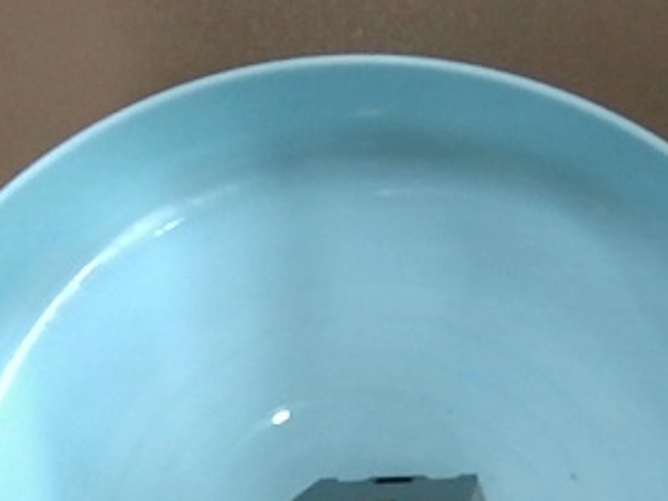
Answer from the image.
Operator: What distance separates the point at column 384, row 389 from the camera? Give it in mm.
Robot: 164
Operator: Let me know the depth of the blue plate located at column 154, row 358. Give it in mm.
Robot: 170
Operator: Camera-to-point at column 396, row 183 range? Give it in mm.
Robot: 164
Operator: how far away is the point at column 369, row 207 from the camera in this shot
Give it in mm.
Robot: 165
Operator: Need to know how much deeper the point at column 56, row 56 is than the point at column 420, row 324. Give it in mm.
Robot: 25
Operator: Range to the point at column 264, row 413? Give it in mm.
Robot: 167
